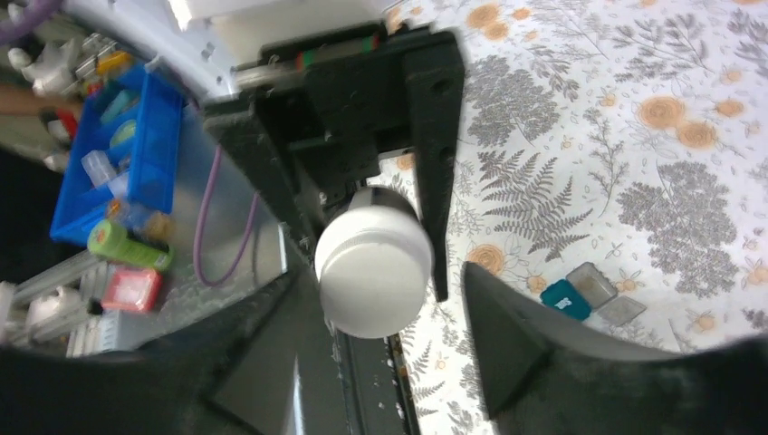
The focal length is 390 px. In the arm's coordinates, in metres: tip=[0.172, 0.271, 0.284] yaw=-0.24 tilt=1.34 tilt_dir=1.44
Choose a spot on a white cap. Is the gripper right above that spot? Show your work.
White cap: pixel (374, 256)
Where the gripper would land: (385, 270)
Gap right in the image ≈ 0.003 m
Gap up in the image ≈ 0.001 m
Image right, in the arm's axes = (cos(yaw), sin(yaw)) = (cos(-0.24), sin(-0.24)) = (0.971, -0.238)
Image up, in the arm's axes = (-sin(yaw), cos(yaw)) = (0.238, 0.971)
Move = gap right · image right + gap up · image up = 0.003 · (0.971, -0.238) + 0.001 · (0.238, 0.971) = (0.003, 0.000) m
Goal = tip + move = (0.172, 0.271) + (0.003, 0.000) = (0.175, 0.271) m
Distance to move = √(0.003² + 0.000²) = 0.003 m
Lined up (within 0.02 m)? 0.003 < 0.02, so yes
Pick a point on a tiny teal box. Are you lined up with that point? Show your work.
Tiny teal box: pixel (561, 296)
Where the gripper would land: (385, 270)
Gap right in the image ≈ 0.052 m
Gap up in the image ≈ 0.041 m, ignoring height (the point only appears below the landing spot because of the viewpoint)
Image right, in the arm's axes = (cos(yaw), sin(yaw)) = (cos(-0.24), sin(-0.24)) = (0.971, -0.238)
Image up, in the arm's axes = (-sin(yaw), cos(yaw)) = (0.238, 0.971)
Move = gap right · image right + gap up · image up = 0.052 · (0.971, -0.238) + 0.041 · (0.238, 0.971) = (0.060, 0.027) m
Goal = tip + move = (0.172, 0.271) + (0.060, 0.027) = (0.232, 0.298) m
Distance to move = √(0.060² + 0.027²) = 0.066 m
Lined up (within 0.02 m)? 0.066 ≥ 0.02, so no
